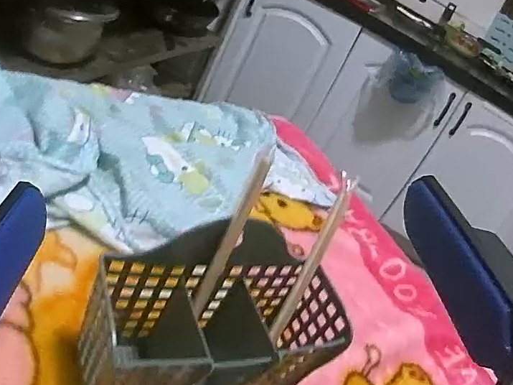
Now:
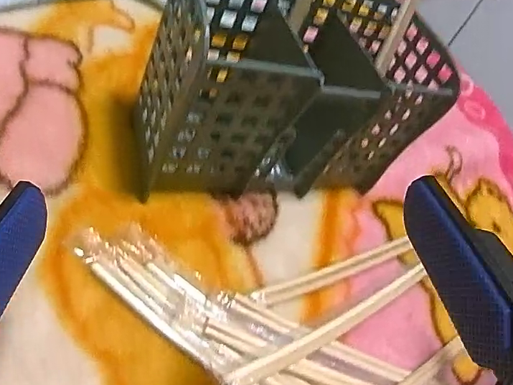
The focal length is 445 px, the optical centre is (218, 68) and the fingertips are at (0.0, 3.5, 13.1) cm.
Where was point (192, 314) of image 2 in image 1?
out of view
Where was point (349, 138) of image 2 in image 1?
[251, 380]
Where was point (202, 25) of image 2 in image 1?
[115, 327]
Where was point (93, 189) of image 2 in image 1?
out of view
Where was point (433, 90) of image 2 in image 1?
[323, 344]
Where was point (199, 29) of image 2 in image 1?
[113, 330]
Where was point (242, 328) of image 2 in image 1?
out of view
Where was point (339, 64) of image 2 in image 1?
[236, 333]
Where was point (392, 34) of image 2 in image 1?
[292, 294]
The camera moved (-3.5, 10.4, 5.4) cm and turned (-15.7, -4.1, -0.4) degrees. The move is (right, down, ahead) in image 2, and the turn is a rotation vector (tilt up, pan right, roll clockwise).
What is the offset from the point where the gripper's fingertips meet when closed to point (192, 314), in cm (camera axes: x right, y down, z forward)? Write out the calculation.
Match in image 1: out of view, so can't triangulate
Depth by eye ≈ 19.6 cm
Right of the camera ≈ -1.3 cm
Down from the camera ≈ 12.2 cm
Offset = (right, down, depth) − fingertips = (-1.3, 12.2, 19.6) − (0.0, 3.5, 13.1) = (-1.3, 8.7, 6.5) cm
Between the fingers? no
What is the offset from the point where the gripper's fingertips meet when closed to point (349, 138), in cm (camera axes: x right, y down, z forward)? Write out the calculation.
Match in image 1: (251, 380)
Lens distortion: too large to triangulate
Depth by eye ≈ 25.5 cm
Right of the camera ≈ 7.8 cm
Down from the camera ≈ 4.1 cm
Offset = (right, down, depth) − fingertips = (7.8, 4.1, 25.5) − (0.0, 3.5, 13.1) = (7.8, 0.6, 12.4) cm
Between the fingers? no
